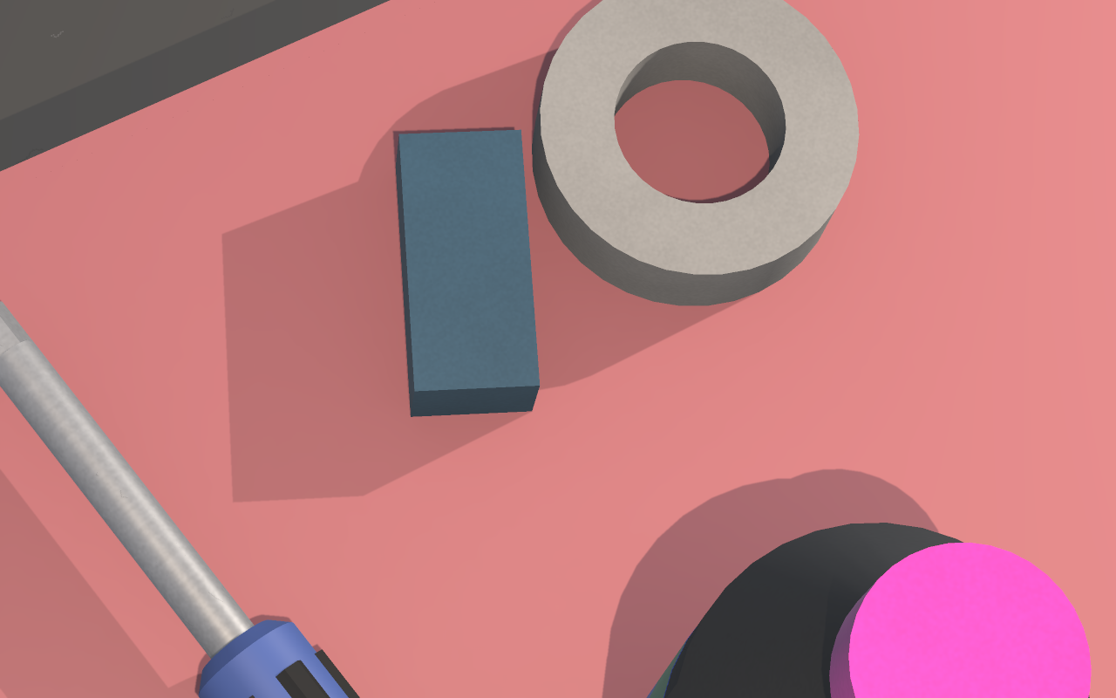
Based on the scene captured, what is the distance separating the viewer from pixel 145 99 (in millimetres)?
854

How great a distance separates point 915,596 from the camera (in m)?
0.350

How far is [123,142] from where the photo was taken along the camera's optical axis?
53.7cm

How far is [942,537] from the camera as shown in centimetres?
40.4

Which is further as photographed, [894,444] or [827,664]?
[894,444]

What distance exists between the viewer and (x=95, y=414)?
1.712 feet

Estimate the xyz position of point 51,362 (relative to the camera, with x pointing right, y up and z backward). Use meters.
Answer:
(-0.093, -0.002, -0.524)

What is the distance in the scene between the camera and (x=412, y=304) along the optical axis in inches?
20.29

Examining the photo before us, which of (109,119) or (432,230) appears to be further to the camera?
(109,119)

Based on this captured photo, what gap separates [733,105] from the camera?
0.551 meters

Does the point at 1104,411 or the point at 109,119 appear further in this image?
the point at 109,119

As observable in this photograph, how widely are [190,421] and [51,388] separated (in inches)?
1.13

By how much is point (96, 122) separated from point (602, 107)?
1.165 ft

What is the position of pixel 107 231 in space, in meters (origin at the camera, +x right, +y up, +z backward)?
(-0.084, 0.022, -0.532)

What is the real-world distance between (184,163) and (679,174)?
0.307ft

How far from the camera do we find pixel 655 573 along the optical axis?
52.3 centimetres

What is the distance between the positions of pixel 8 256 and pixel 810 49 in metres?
0.154
